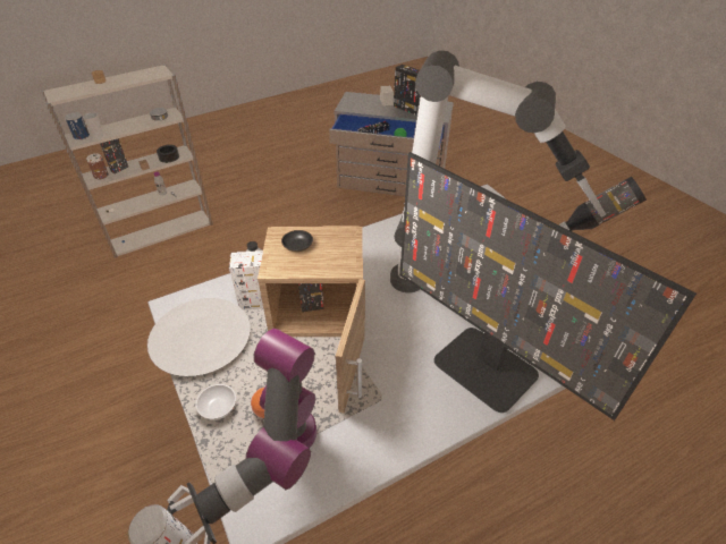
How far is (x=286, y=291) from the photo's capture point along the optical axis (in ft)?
4.81

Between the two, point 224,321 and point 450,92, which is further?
point 224,321

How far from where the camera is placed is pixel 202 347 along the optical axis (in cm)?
133.4

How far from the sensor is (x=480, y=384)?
1251 millimetres

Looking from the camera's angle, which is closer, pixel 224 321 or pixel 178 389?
pixel 178 389

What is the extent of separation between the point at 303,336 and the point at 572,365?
2.167 feet

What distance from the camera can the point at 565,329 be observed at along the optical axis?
103.2cm

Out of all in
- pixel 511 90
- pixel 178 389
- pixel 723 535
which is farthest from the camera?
pixel 723 535

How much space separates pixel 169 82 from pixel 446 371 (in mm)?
2150

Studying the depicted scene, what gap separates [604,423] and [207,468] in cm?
168.2

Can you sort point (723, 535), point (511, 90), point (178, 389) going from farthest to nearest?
point (723, 535)
point (178, 389)
point (511, 90)

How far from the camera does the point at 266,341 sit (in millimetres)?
957

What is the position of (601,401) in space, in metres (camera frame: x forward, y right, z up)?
(1.056, 0.486, -0.265)

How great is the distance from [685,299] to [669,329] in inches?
2.70

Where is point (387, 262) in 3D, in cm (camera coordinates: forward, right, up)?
(158.5, 7.4, 2.9)

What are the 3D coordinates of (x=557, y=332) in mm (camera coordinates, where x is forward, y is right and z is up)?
(1052, 395, -124)

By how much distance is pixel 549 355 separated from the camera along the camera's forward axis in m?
1.10

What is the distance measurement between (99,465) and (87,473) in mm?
45

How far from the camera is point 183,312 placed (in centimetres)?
140.9

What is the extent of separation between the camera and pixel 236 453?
3.689ft

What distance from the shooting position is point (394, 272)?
1501 mm

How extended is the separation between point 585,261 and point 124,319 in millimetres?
2265
